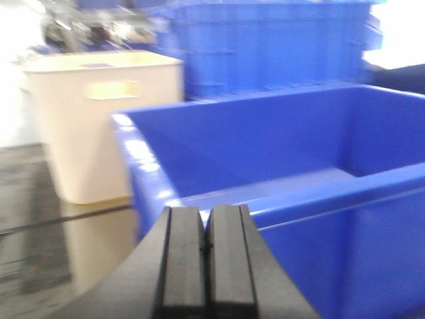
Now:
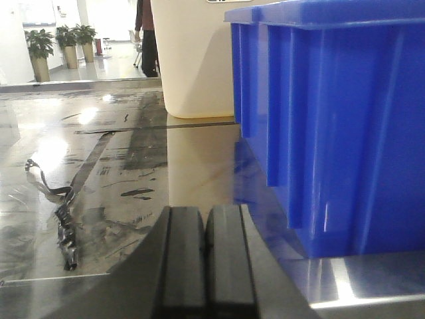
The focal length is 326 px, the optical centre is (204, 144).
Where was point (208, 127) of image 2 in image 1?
[108, 215]
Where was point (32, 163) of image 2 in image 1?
out of view
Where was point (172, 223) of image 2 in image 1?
on the gripper
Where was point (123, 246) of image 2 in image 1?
out of view
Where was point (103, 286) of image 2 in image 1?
on the gripper
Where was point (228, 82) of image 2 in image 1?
[124, 166]
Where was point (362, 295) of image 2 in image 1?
out of view
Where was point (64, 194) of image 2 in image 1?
out of view
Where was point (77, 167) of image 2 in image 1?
out of view
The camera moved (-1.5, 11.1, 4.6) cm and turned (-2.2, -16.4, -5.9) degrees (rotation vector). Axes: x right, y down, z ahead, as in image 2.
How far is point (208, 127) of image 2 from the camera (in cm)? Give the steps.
Match in image 1: (108, 215)
Lens distortion: small
With the camera's turn undone = (108, 215) rotated by (2.2, 16.4, 5.9) degrees = (198, 194)
Disparity in y = 194 - 127 = 67 px
Pixels from centre = 194 - 144 = 50 px
Depth = (focal length * move down - pixels from centre * move ahead) / disparity = (326 * 11.1 - 50 * 4.6) / 67 = (3618.6 - 230) / 67 = 3388.6 / 67 = 50.6 cm
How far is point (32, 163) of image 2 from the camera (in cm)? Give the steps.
Match in image 1: out of view, so can't triangulate
Depth ~ 40.7 cm
